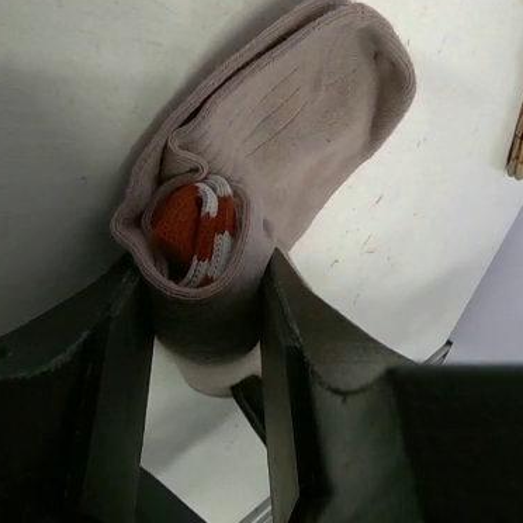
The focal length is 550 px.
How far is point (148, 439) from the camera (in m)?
0.210
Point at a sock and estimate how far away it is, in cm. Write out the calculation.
Position in the image: (304, 104)
Opposite edges: (157, 336), (348, 0)
Size in the image = √((348 - 157)² + (336 - 0)²) = 386 px
Actual size ≈ 10.0 cm
Distance from the camera = focal length × actual size / size in the image = 550 × 10.0 / 386 = 14.2 cm
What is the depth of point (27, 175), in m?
0.112
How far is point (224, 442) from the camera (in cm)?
27.4
